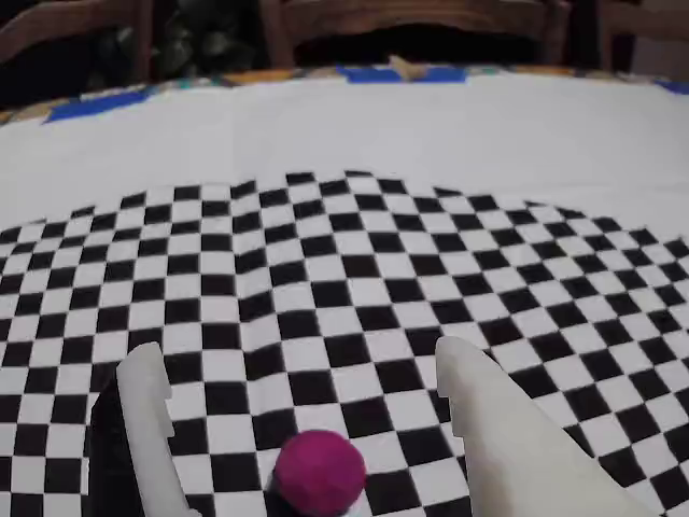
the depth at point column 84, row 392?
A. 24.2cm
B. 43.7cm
A

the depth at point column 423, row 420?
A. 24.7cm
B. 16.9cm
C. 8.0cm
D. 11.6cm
A

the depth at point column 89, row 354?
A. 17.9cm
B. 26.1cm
B

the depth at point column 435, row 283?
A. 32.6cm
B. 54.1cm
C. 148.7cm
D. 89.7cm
A

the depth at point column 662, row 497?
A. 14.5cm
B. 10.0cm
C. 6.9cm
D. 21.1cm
D

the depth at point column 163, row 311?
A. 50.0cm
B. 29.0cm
B

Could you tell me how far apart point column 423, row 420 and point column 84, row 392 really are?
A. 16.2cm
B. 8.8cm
A

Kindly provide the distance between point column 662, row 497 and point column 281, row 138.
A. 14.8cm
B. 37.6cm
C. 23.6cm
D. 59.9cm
B

